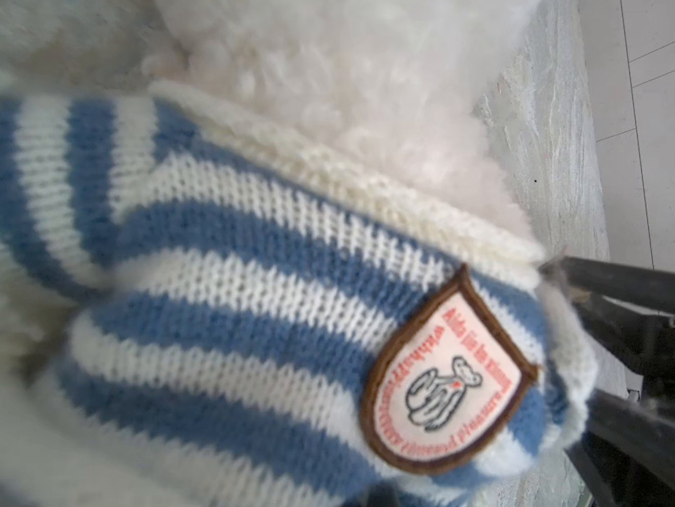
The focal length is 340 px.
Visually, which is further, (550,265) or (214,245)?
(550,265)

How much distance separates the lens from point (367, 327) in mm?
63

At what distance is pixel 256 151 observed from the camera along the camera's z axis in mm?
64

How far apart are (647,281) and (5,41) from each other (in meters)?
0.187

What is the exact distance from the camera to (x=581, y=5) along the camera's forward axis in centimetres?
58.2

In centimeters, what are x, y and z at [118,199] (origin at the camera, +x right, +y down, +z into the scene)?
(-4.1, -0.9, 7.0)

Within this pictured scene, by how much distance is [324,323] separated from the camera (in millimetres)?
62

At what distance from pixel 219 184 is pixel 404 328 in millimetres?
41

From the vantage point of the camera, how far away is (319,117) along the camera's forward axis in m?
0.067

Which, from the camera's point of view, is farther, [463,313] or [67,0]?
[67,0]

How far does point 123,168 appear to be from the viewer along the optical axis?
0.228 feet

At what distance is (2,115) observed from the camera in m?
0.073

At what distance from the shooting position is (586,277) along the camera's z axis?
94mm

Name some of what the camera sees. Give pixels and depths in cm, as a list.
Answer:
- blue-and-white striped shirt [234, 301]: 6.0 cm

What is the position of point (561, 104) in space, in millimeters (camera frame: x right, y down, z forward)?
(284, -174, 427)

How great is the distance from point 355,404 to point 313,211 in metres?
0.035

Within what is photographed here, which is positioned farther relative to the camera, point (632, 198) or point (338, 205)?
point (632, 198)

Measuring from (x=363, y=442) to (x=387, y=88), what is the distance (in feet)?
0.215
